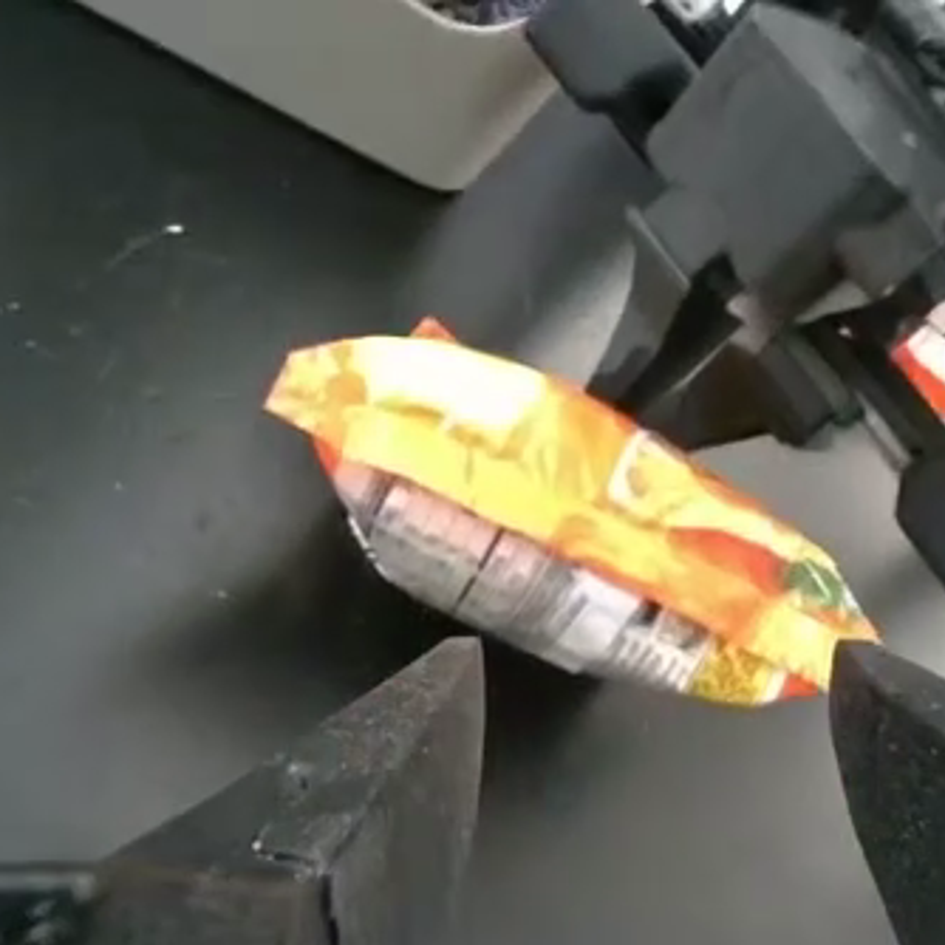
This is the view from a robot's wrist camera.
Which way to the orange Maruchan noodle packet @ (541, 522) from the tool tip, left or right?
Left.
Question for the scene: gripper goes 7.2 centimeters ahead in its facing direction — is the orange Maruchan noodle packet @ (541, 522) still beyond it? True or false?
False.
